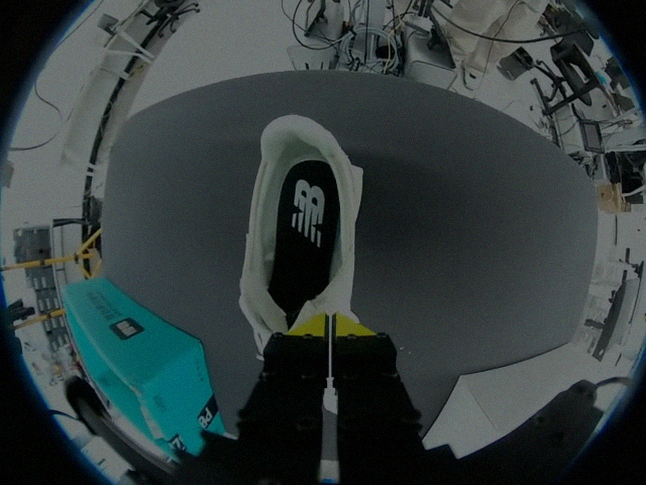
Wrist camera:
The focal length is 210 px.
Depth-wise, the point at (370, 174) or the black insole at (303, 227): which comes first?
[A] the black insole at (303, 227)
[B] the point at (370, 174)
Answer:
[A]
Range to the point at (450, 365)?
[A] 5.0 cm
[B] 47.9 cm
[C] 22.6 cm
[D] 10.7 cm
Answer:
[C]
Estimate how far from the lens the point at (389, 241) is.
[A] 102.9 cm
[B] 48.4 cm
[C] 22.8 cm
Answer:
[C]
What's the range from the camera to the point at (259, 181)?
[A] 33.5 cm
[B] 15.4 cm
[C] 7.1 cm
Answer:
[B]
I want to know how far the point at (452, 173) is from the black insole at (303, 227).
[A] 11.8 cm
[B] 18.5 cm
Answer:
[B]
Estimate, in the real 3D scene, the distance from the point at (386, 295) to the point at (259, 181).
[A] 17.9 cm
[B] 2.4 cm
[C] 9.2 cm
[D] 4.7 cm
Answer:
[A]
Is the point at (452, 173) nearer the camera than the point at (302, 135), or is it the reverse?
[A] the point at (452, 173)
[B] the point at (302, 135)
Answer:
[B]
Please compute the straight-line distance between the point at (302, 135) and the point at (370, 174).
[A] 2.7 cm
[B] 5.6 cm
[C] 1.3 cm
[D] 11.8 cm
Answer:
[D]
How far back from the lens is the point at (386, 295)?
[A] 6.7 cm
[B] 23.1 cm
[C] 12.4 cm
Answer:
[B]
